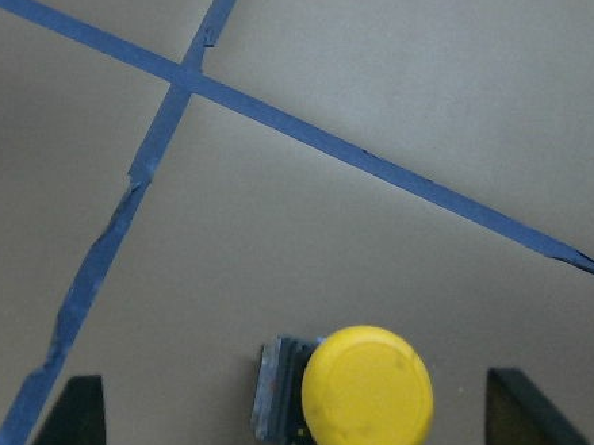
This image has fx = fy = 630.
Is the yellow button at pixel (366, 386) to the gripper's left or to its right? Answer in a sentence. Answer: For alignment with the yellow button at pixel (366, 386), the direction of travel is right.
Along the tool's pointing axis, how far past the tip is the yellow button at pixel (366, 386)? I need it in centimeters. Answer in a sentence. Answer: The axial distance from the jaws to the yellow button at pixel (366, 386) is 1.5 centimeters.
